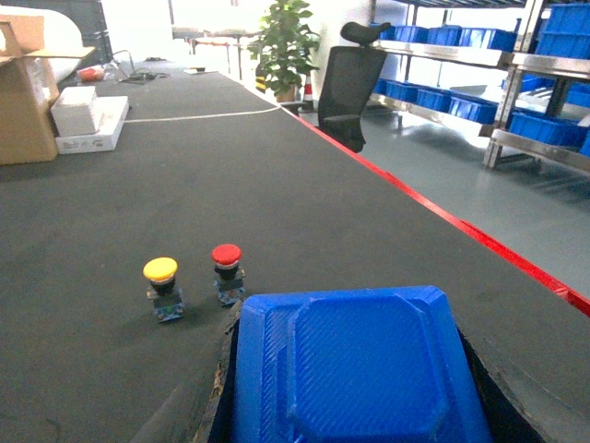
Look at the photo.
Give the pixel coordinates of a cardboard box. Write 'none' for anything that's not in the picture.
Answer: (27, 92)
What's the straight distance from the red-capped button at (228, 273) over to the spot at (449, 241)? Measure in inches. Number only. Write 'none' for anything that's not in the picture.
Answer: 16.0
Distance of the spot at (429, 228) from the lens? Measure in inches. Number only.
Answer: 27.9
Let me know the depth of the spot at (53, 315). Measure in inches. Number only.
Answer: 19.1
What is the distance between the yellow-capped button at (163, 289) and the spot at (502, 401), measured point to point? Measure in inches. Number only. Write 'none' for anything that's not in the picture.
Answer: 17.4
